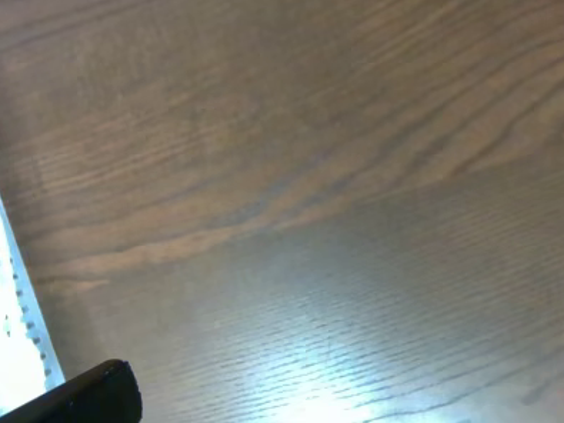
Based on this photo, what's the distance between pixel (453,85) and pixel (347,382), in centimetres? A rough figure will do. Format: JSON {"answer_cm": 24}
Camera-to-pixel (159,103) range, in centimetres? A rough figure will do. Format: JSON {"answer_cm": 37}
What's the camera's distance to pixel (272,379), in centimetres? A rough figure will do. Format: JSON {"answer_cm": 37}
